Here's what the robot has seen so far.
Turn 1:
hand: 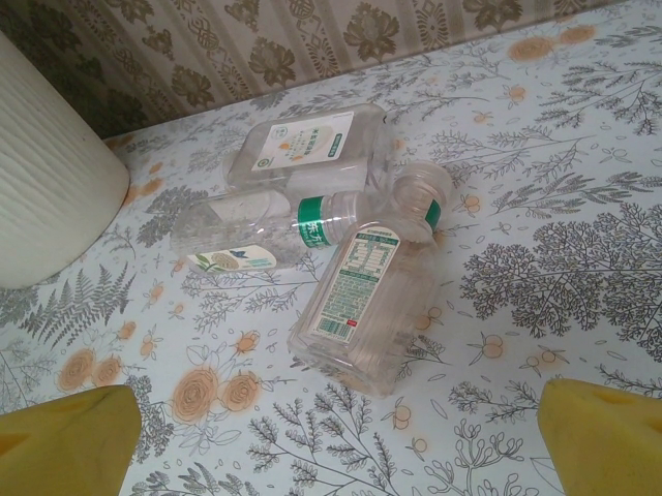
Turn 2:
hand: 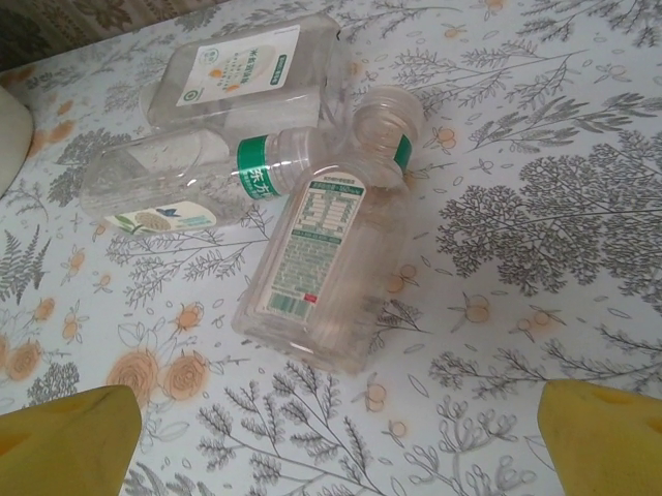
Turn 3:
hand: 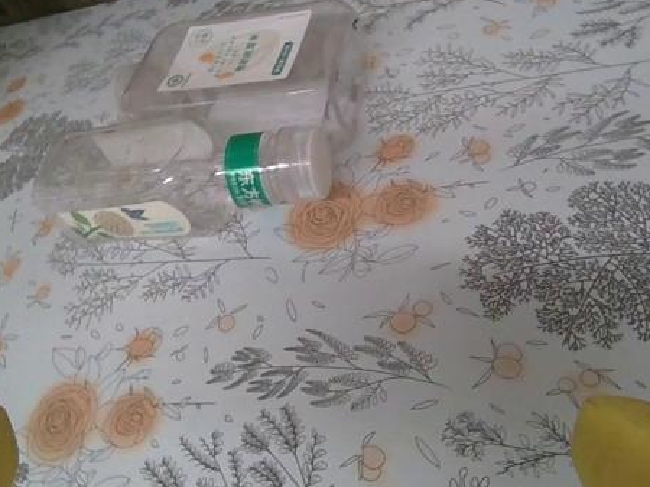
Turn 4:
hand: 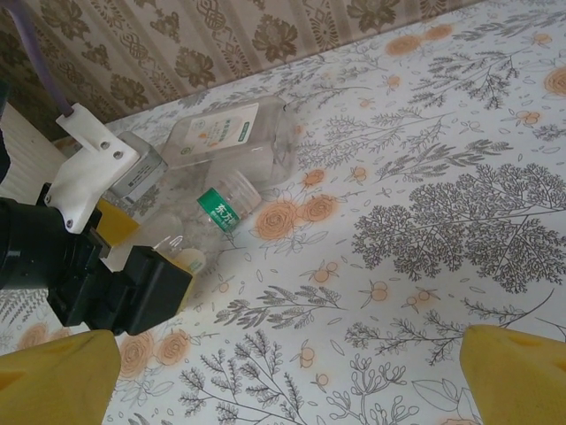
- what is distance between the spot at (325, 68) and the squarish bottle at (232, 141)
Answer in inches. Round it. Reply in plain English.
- Measured in 3D, the distance from the spot at (325, 68) to the squarish bottle at (232, 141) is 7 inches.
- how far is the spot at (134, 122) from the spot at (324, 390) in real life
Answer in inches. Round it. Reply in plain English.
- Measured in 3D, the distance from the spot at (324, 390) to the spot at (134, 122) is 20 inches.
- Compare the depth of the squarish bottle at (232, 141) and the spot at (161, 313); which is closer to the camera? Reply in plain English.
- Of the squarish bottle at (232, 141) and the spot at (161, 313), nearest the camera position is the spot at (161, 313).
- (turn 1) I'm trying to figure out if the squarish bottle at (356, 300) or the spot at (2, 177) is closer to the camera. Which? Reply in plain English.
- Out of the squarish bottle at (356, 300) and the spot at (2, 177), closest to the camera is the squarish bottle at (356, 300).
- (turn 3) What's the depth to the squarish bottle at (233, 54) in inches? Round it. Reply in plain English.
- Looking through the camera, the squarish bottle at (233, 54) is about 13 inches away.
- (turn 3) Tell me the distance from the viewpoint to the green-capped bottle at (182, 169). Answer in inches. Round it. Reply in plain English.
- The range from the camera to the green-capped bottle at (182, 169) is 11 inches.
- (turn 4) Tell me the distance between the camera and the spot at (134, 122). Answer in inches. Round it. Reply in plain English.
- The range from the camera to the spot at (134, 122) is 22 inches.
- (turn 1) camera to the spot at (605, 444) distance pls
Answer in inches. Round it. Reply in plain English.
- The spot at (605, 444) sits 3 inches from the camera.
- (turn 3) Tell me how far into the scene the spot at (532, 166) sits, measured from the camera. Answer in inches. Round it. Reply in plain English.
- The depth of the spot at (532, 166) is 11 inches.
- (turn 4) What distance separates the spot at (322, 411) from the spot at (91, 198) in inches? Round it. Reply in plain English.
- The 3D distance between the spot at (322, 411) and the spot at (91, 198) comes to 8 inches.
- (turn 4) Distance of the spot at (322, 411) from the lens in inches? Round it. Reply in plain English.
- The depth of the spot at (322, 411) is 9 inches.
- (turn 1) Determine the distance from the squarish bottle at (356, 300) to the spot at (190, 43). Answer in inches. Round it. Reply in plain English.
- The real-world distance between the squarish bottle at (356, 300) and the spot at (190, 43) is approximately 19 inches.
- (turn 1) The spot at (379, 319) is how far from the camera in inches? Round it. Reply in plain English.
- From where the picture was taken, the spot at (379, 319) is about 9 inches away.
